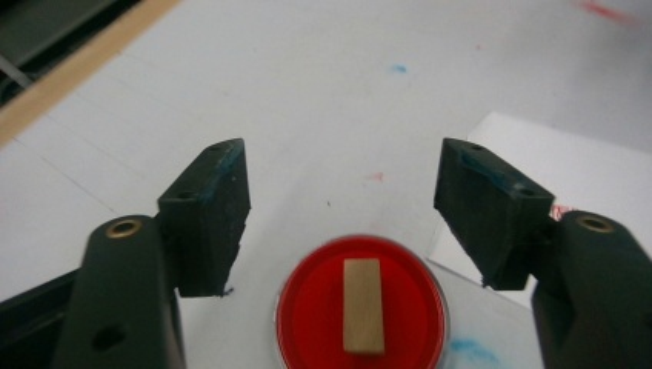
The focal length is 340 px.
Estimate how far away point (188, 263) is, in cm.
7.8
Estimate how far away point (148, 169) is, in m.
0.241
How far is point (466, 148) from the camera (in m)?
0.101
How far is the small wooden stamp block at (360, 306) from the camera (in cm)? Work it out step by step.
True size ≈ 1.5 cm
Edge pixels: (343, 306), (382, 306)
Size in pixels = 382 - 343 = 39 px
Depth = focal length · true size / size in pixels = 340 · 1.5 / 39 = 13.1 cm
